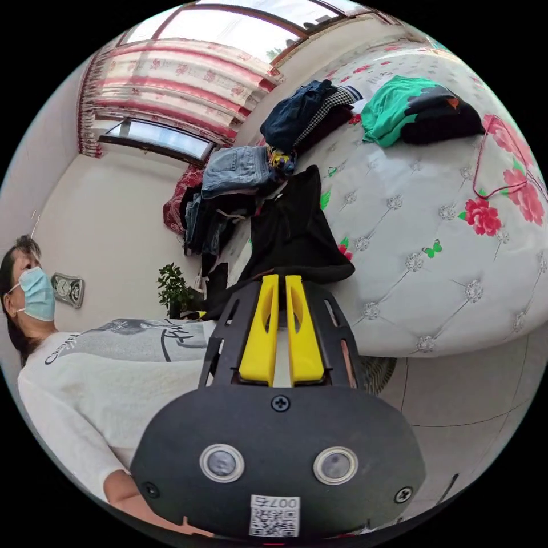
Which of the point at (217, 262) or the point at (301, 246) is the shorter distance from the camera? the point at (301, 246)
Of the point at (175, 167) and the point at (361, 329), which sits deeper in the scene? the point at (175, 167)
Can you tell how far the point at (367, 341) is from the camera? 262 millimeters
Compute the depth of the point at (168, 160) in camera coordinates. 1665 millimeters
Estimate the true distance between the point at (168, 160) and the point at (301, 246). 2588 millimeters
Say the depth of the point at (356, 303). 297 millimeters
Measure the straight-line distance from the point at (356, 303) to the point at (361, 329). 53 millimeters
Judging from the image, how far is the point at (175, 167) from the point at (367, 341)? 2868 millimeters
